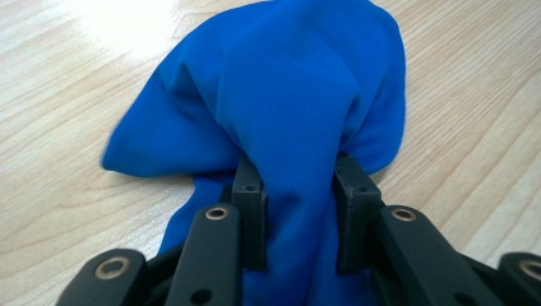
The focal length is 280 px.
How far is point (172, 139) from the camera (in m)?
0.093
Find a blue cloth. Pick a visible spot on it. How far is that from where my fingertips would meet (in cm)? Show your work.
Where the fingertips would meet: pixel (295, 169), depth ≈ 11.2 cm
Blue cloth: pixel (274, 88), depth ≈ 7.6 cm
Forward = object depth - fingertip depth = 7.6 - 11.2 = -3.6 cm
Right of the fingertips ≈ -0.9 cm
Down from the fingertips ≈ -2.4 cm
Total distance = √(forward² + right² + down²) = √((-3.6)² + (-0.9)² + (-2.4)²) = 4.4 cm
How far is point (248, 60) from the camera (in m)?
0.077
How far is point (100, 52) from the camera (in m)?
0.152
